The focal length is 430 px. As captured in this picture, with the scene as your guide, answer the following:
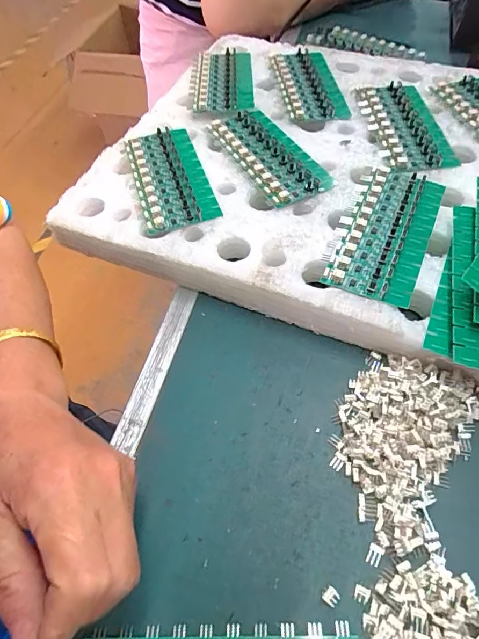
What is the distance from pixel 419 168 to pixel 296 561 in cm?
32.4

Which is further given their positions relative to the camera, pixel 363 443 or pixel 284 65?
pixel 284 65

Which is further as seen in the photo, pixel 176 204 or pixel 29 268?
pixel 176 204

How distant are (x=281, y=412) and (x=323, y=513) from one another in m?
0.067

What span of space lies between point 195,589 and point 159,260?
0.227 m

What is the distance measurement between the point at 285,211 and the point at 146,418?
0.197 meters

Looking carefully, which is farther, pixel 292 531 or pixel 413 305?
pixel 413 305

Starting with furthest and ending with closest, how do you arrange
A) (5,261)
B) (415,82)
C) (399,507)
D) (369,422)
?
(415,82), (5,261), (369,422), (399,507)

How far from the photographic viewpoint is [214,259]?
331mm

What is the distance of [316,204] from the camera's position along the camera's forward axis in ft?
1.179

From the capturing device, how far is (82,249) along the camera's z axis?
1.250ft

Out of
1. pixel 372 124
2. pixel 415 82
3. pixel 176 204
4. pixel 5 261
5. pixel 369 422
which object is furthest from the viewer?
pixel 415 82

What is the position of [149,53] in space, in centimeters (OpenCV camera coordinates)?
(-18.4, -54.1, 87.2)

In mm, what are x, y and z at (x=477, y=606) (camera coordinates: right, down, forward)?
(121, 146, 218)

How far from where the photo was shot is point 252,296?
32.4cm

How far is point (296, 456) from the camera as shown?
27.4 centimetres

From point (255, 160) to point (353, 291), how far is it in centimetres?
16.2

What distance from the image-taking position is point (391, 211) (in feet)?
1.126

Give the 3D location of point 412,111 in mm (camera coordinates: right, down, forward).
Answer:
(167, -201, 415)

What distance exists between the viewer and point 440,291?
0.300 metres

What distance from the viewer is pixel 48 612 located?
157 millimetres

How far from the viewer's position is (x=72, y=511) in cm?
16.9
